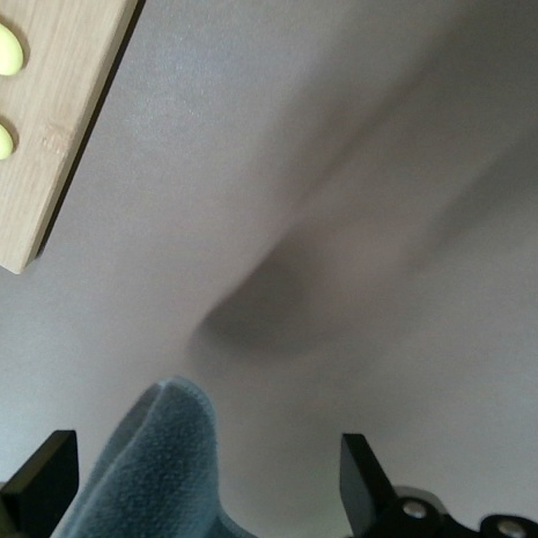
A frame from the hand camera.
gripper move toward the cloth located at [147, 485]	2.5 cm to the left, 1.9 cm down, 0.3 cm forward
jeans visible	no
